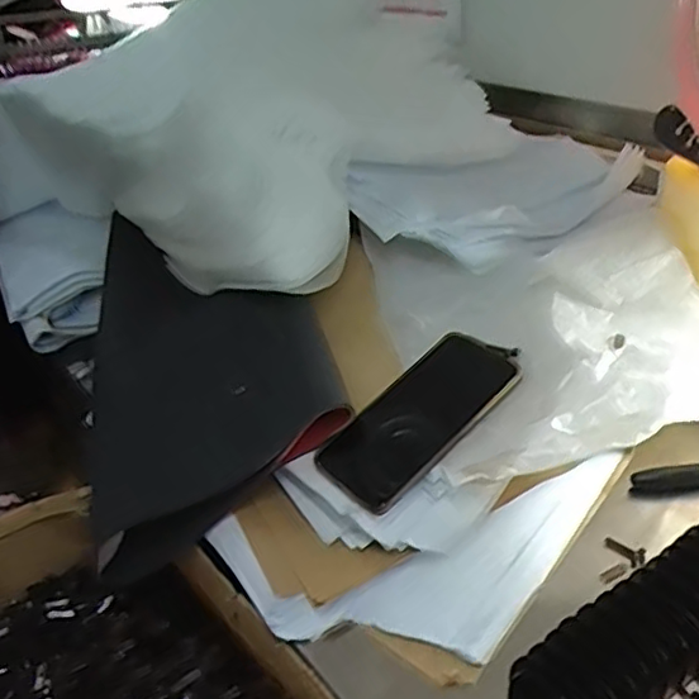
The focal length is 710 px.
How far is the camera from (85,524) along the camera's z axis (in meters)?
0.664

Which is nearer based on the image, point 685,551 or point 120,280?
point 685,551

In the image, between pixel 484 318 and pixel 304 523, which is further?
pixel 484 318

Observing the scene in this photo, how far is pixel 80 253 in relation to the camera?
32.79 inches

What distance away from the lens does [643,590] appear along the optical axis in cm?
38.0

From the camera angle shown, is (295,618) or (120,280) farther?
(120,280)

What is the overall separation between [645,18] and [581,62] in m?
0.111

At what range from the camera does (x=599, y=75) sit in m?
1.088

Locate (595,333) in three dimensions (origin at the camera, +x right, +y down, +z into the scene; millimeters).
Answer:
(194, -12, 558)

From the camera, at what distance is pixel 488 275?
0.596m

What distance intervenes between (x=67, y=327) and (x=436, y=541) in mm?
506

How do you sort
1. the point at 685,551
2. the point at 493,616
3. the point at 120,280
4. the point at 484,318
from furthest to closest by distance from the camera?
1. the point at 120,280
2. the point at 484,318
3. the point at 493,616
4. the point at 685,551

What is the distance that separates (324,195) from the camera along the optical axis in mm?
652

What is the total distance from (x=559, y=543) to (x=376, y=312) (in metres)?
0.242

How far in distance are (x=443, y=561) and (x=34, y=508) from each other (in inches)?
14.95

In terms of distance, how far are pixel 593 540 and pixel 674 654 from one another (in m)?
0.196

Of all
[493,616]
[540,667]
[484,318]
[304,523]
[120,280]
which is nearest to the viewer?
[540,667]

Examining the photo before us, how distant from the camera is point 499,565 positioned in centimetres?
50.6

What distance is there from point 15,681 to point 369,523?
286 mm

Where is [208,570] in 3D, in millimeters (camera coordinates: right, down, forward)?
(-110, 172, 554)

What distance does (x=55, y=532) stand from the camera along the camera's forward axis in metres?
0.659

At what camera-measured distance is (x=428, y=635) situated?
0.471 metres

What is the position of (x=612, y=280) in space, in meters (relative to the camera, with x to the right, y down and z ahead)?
(0.216, -0.057, 0.582)
